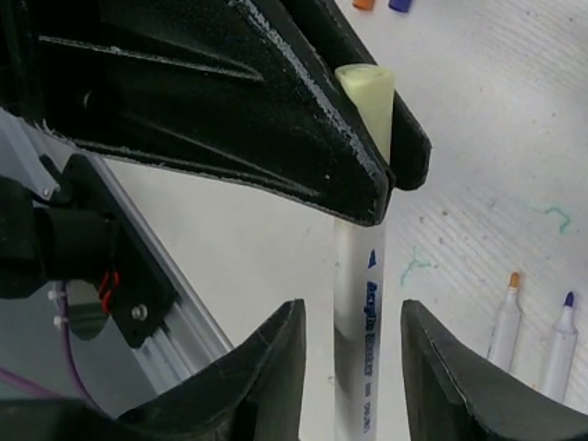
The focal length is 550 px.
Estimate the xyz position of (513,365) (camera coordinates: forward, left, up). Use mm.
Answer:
(282, -119, -79)

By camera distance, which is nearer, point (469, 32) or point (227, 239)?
point (469, 32)

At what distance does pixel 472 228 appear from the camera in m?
0.301

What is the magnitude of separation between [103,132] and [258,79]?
0.136 feet

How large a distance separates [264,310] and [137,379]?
16.3 cm

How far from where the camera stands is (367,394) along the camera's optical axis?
0.481 feet

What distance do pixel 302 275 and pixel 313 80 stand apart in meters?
0.286

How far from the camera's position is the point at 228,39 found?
0.106 meters

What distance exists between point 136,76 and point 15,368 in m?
0.612

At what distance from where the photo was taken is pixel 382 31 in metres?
0.345

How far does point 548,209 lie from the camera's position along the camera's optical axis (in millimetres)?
274

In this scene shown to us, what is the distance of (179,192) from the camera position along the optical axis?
0.470 m

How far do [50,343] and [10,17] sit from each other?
53.8cm

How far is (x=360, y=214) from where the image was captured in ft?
0.362

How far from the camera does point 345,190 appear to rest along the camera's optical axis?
109mm

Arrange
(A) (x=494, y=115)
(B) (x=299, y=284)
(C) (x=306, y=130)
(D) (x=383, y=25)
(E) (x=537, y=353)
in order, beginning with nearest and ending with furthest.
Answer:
(C) (x=306, y=130) < (E) (x=537, y=353) < (A) (x=494, y=115) < (D) (x=383, y=25) < (B) (x=299, y=284)

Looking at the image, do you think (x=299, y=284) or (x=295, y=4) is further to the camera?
(x=299, y=284)

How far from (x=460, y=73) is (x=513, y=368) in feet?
0.556

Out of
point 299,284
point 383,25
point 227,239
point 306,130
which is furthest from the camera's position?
point 227,239

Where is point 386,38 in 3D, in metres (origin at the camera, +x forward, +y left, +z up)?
(0.342, -0.059, 0.117)

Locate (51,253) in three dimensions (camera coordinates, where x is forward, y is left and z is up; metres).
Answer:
(0.454, 0.190, -0.026)

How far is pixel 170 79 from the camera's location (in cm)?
11.6

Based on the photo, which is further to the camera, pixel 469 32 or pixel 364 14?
pixel 364 14
